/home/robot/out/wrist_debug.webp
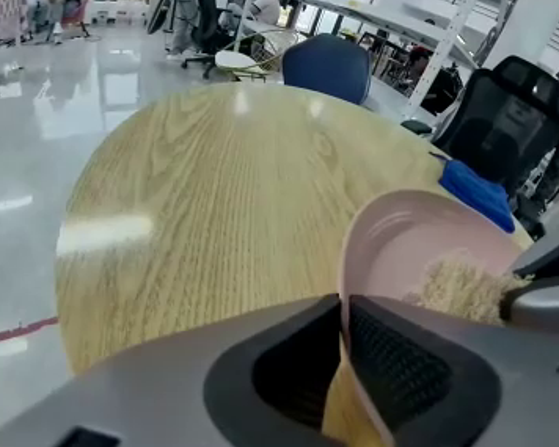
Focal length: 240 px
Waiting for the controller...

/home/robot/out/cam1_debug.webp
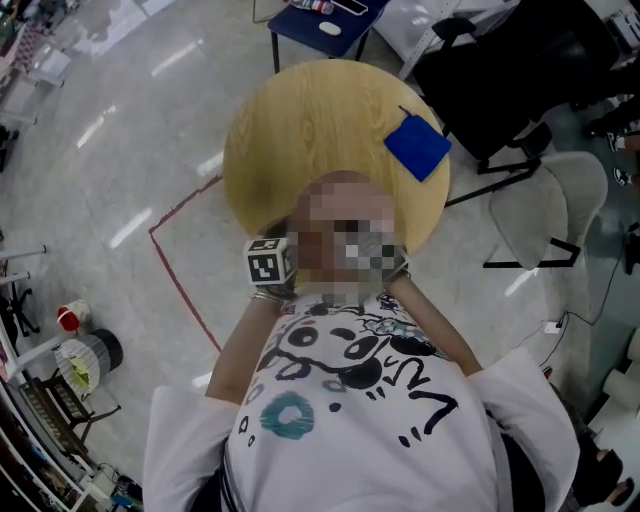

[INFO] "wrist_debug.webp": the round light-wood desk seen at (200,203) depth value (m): 0.180
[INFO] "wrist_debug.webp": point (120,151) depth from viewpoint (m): 0.190
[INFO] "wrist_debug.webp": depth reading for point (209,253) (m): 0.157
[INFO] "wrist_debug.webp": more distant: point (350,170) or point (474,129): point (474,129)
